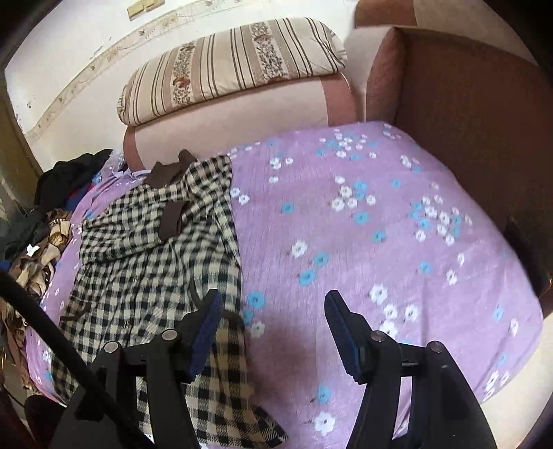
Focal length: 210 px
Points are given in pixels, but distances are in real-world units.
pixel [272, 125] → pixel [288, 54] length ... 23.4 cm
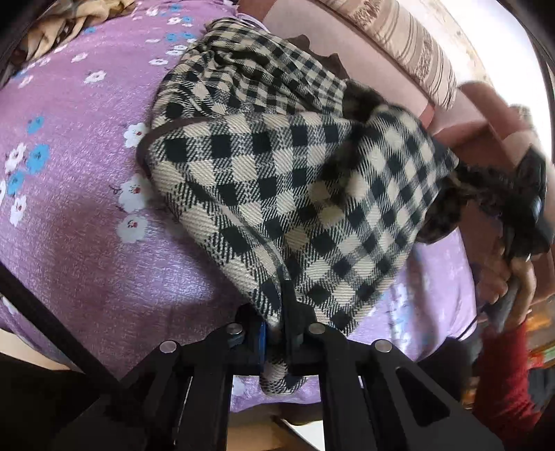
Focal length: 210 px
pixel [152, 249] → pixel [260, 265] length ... 6.6 cm
